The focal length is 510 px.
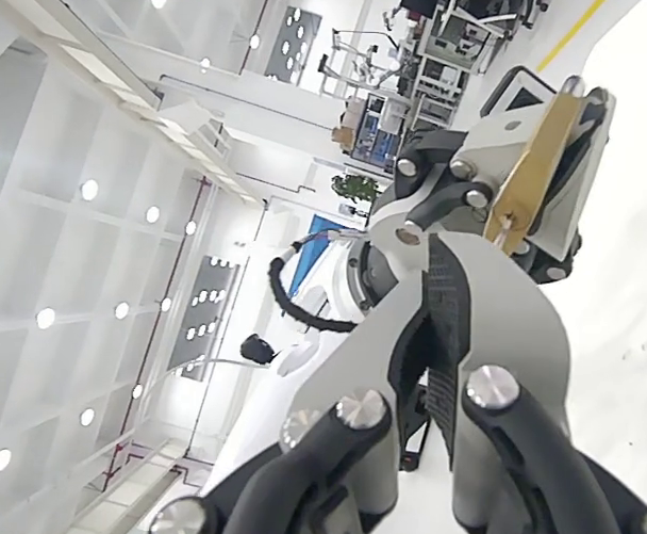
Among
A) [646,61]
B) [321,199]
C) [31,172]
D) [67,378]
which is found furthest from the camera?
[321,199]

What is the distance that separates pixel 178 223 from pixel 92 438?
283.9 centimetres

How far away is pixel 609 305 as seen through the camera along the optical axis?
379 millimetres

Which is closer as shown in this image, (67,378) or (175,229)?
(67,378)

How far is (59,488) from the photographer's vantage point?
235.51 inches

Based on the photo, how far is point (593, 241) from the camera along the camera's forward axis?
0.434 meters

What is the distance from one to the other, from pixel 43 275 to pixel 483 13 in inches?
187.77

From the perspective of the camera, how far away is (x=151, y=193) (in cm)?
641.0

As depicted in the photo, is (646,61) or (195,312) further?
(195,312)

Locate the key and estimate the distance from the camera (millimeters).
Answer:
[504,225], 210 millimeters

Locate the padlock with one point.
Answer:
(534, 171)

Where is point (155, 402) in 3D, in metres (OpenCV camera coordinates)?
(-2.166, 1.790, 7.100)

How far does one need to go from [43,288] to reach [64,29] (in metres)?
2.361

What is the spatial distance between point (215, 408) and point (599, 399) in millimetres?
7100

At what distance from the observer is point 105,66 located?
4438mm

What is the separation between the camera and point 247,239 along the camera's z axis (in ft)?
23.257

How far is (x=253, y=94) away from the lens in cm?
539.9

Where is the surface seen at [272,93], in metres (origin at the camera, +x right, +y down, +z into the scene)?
(-0.479, -1.815, 5.419)

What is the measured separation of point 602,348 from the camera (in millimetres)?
374
